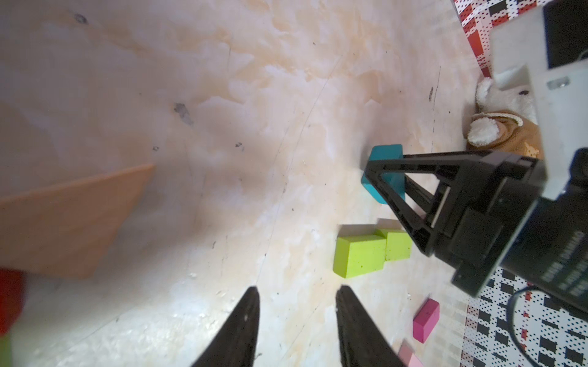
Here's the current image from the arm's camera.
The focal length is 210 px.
Input: For a straight-on approach to the tan block at pixel (63,219), what lateral and vertical repositioning does the gripper need first?
Options: right: 7.0 cm, down: 5.1 cm | left: 7.0 cm, up: 5.1 cm | left: 7.0 cm, down: 5.1 cm | right: 7.0 cm, up: 5.1 cm
Output: left: 7.0 cm, up: 5.1 cm
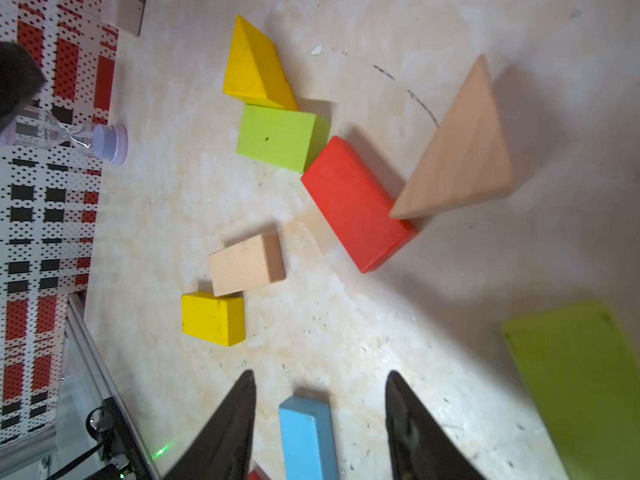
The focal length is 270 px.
Input: For a straight-on approach to the blue block, what lateral and vertical repositioning does the gripper need first?
Options: left: 0.4 cm, down: 7.0 cm | left: 0.4 cm, up: 7.0 cm
Output: left: 0.4 cm, down: 7.0 cm
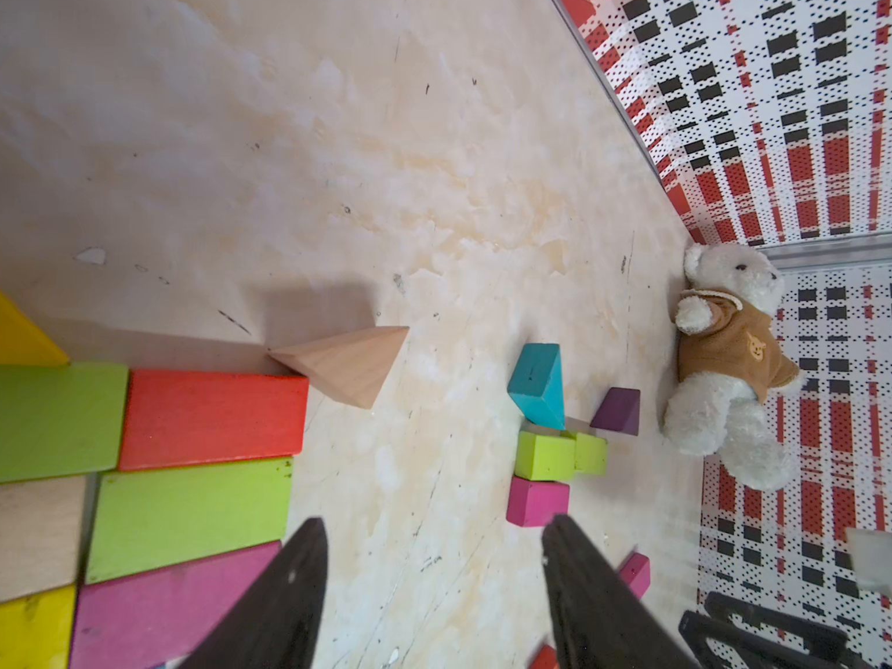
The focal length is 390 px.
Input: For a straight-on approach to the tan triangle at pixel (349,364), what lateral and vertical repositioning does the gripper need first?
Options: right: 3.5 cm, up: 0.0 cm | left: 3.5 cm, up: 0.0 cm
Output: left: 3.5 cm, up: 0.0 cm
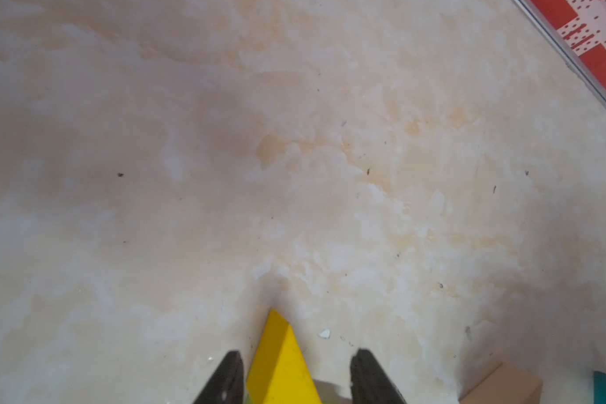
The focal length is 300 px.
Input: For a straight-on approach to the yellow triangular block at pixel (283,382), what lateral and vertical repositioning does the gripper need first?
Options: left: 0.6 cm, up: 4.9 cm | left: 0.6 cm, down: 4.9 cm
Output: left: 0.6 cm, down: 4.9 cm
